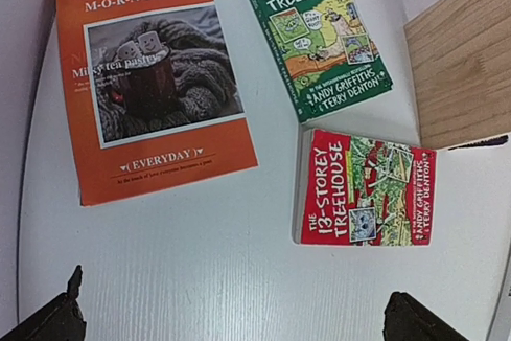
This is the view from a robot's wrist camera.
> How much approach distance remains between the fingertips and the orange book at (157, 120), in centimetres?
25.1 cm
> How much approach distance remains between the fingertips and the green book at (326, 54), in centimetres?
35.9 cm
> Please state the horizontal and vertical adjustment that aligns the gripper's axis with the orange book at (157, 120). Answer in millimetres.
left 78 mm and down 45 mm
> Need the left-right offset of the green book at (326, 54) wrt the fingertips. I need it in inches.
right 4.3 in
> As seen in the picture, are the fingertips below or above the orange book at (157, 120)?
below
